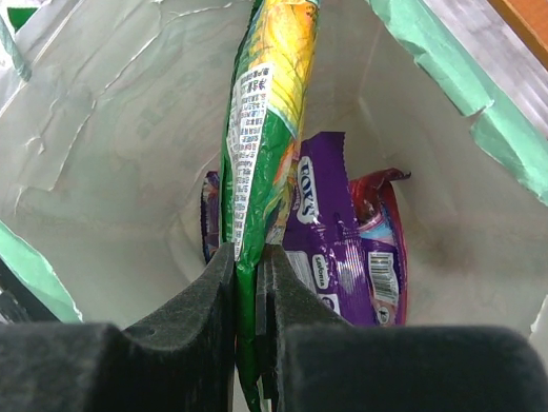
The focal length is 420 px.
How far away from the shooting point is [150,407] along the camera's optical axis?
4.0 centimetres

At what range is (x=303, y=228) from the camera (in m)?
0.27

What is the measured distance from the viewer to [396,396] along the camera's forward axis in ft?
0.10

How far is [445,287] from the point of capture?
0.869 feet

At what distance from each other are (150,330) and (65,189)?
5.59 inches

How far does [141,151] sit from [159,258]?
0.291ft

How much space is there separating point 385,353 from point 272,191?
8.9 centimetres

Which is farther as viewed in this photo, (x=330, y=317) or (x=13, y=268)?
(x=13, y=268)

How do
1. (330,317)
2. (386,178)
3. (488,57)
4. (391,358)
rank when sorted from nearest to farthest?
1. (391,358)
2. (330,317)
3. (386,178)
4. (488,57)

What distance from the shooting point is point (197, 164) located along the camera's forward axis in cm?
31.3

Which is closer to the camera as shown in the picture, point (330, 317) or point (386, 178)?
point (330, 317)

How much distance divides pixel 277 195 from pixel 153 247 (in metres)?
0.19

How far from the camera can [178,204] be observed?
1.098 ft

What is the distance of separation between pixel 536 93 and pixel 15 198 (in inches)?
15.81

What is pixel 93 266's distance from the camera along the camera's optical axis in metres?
0.20

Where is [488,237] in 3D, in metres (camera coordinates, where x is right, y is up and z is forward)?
(0.116, -0.017, 0.223)

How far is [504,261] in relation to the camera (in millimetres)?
205

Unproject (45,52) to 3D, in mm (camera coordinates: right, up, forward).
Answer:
(-86, 58, 153)

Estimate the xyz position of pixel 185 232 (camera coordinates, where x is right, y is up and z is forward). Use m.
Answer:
(-0.076, -0.023, 0.356)

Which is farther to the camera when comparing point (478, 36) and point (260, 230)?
point (478, 36)

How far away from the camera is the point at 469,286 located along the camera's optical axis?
237mm

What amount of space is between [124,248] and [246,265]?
5.97 inches

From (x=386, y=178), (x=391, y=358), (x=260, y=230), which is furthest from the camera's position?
(x=386, y=178)
